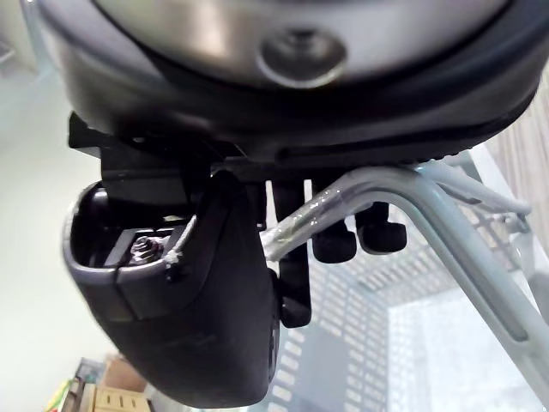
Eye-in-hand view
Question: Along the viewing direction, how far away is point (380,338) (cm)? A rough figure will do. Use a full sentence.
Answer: Looking through the camera, point (380,338) is about 32 centimeters away.

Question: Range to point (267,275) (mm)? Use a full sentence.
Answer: Point (267,275) lies at roughly 85 millimeters from the camera.

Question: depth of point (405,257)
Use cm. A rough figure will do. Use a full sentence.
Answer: In this image, the depth of point (405,257) is roughly 35 centimeters.

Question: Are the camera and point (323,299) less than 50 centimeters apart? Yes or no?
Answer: Yes

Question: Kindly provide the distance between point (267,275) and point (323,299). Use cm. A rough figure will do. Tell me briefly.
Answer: Straight-line distance, point (267,275) to point (323,299): 25 centimeters.

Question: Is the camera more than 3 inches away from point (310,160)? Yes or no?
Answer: No

